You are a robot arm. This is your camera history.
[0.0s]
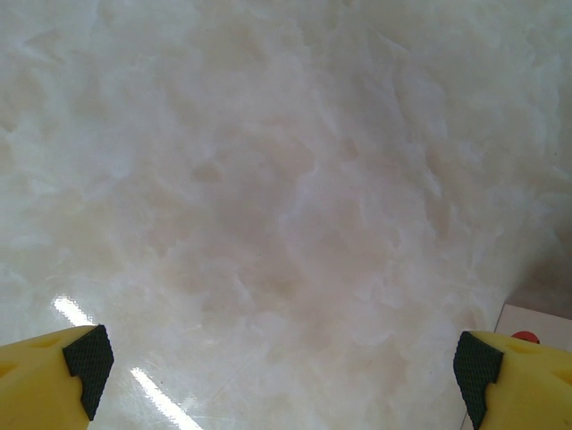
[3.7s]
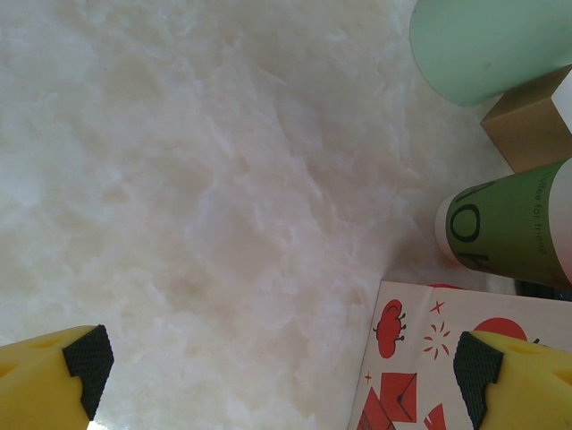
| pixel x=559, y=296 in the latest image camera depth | 27.8 cm |
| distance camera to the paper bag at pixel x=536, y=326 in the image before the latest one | 18.0 cm |
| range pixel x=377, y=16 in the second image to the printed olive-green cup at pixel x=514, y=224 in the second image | 18.7 cm |
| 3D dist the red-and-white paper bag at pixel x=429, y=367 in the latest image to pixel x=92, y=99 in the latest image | 23.9 cm |
